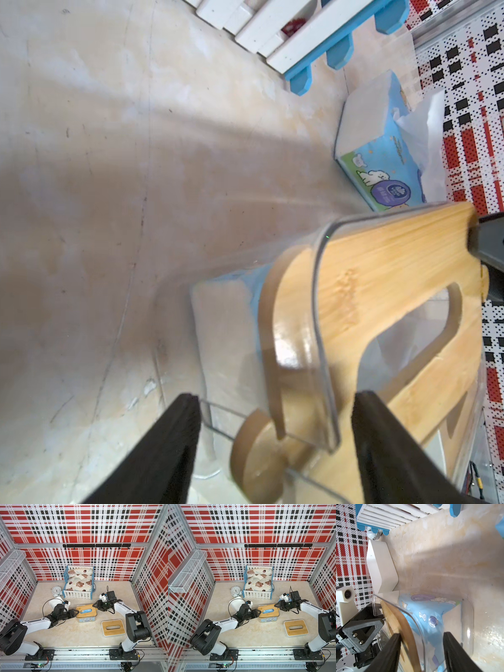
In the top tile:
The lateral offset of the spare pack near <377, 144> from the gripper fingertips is 3.8 inches right.
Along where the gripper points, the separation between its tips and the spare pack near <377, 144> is 8.4 inches.
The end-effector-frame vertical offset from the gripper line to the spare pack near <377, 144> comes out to 2.0 inches up.
